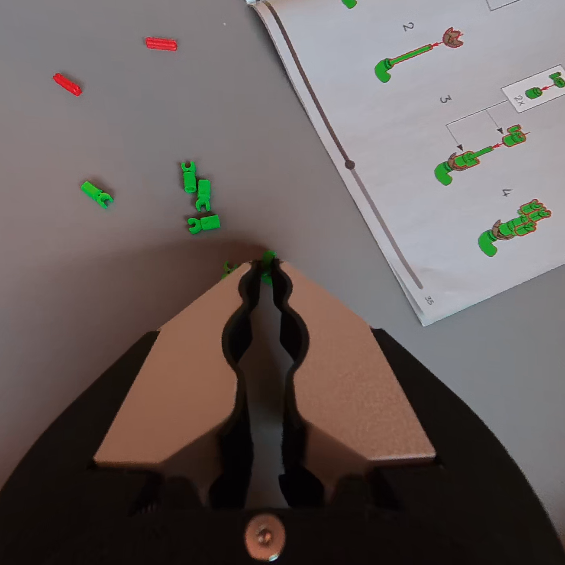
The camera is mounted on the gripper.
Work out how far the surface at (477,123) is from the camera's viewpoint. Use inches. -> Around 7.1 in.
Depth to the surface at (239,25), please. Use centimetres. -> Around 19.2 cm.
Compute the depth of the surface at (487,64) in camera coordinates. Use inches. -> Around 7.4 in.
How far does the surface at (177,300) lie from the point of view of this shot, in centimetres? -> Around 15.1 cm.
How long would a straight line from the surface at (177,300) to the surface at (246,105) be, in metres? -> Around 0.104 m.
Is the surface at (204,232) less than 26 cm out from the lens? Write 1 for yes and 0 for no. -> 1
